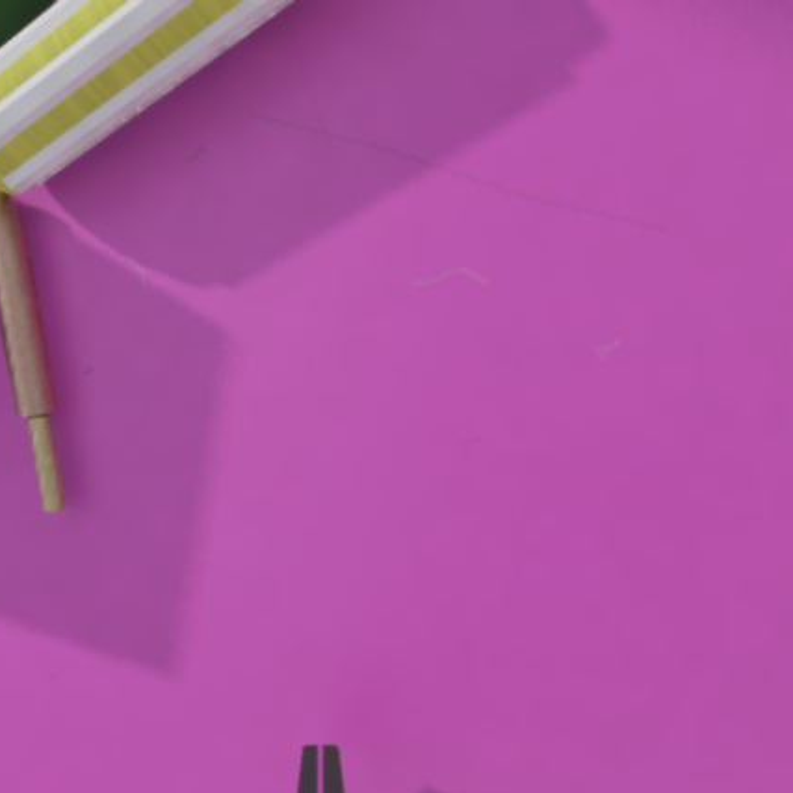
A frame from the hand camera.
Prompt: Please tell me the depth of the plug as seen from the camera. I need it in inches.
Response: 5.9 in

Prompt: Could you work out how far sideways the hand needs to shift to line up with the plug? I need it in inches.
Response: Left by 2.1 in

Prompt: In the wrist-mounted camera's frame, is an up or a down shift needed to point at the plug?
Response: Up

